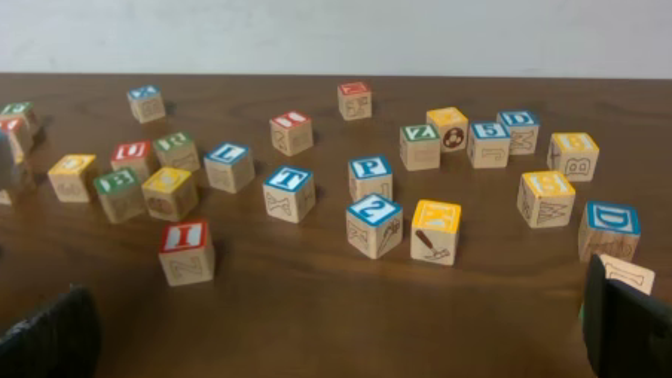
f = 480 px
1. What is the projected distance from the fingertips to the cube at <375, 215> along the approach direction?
Looks like 21 cm.
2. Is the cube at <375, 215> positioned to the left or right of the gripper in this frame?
Right!
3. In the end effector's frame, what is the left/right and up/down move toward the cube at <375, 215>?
Go 2 cm right and 11 cm down.
